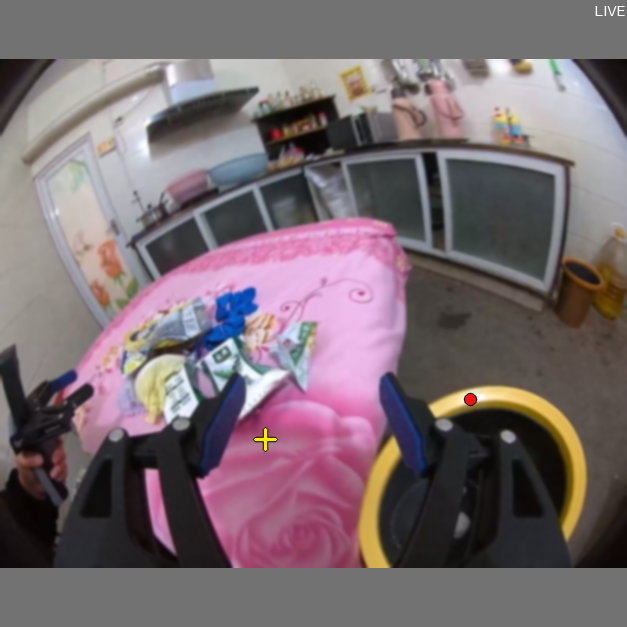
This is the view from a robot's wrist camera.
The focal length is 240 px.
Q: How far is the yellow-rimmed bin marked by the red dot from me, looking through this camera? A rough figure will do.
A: It's 230 mm away.
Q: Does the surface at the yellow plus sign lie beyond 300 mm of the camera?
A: No.
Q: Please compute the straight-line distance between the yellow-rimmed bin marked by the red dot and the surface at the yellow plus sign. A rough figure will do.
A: I get 237 mm.
